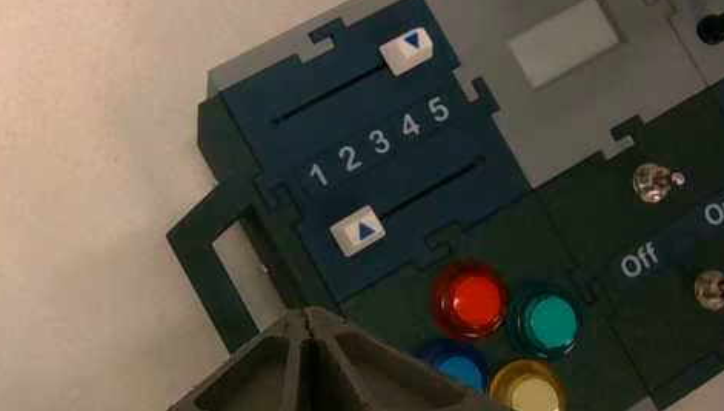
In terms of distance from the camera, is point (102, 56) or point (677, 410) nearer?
point (102, 56)

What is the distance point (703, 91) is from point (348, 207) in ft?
0.572

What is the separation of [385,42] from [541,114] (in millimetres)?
76

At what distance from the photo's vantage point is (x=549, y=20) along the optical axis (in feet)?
1.028

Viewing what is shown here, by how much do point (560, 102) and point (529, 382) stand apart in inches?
4.80

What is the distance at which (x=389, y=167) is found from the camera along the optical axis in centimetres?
28.5

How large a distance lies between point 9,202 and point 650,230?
30.7 centimetres

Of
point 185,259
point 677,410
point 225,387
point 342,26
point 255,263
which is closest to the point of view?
point 225,387

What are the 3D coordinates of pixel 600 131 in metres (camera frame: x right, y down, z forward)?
(0.103, -0.032, 0.312)

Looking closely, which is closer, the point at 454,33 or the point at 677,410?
the point at 454,33

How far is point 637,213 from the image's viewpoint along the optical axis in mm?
311

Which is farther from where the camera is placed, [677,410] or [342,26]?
[677,410]

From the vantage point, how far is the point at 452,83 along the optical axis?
0.976 feet

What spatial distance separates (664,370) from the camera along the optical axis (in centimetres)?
30.4

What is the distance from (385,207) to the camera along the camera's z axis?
0.282 metres

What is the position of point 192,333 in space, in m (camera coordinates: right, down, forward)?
(-0.089, 0.067, 0.339)

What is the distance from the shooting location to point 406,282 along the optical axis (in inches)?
11.03

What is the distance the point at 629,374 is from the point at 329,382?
0.741 feet

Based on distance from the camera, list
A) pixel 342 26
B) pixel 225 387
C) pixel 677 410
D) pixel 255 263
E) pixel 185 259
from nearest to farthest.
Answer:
1. pixel 225 387
2. pixel 185 259
3. pixel 342 26
4. pixel 255 263
5. pixel 677 410

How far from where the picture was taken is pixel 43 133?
0.333 metres

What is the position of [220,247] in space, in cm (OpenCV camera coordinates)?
(-7.1, 2.1, 32.8)

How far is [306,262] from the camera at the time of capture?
0.271m

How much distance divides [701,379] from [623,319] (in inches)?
1.70
